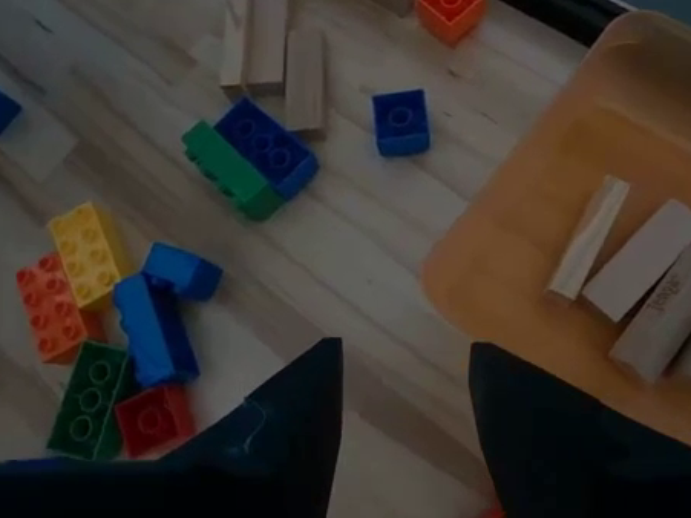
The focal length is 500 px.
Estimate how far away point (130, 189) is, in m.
0.34
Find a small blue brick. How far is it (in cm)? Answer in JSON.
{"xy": [273, 149], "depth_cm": 30.3}
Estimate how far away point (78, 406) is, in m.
0.29
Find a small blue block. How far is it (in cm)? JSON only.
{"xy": [402, 132], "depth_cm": 30.0}
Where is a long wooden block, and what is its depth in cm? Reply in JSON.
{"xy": [674, 226], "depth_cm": 26.7}
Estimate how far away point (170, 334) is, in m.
0.28
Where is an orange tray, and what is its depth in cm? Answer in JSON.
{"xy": [674, 117], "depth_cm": 28.8}
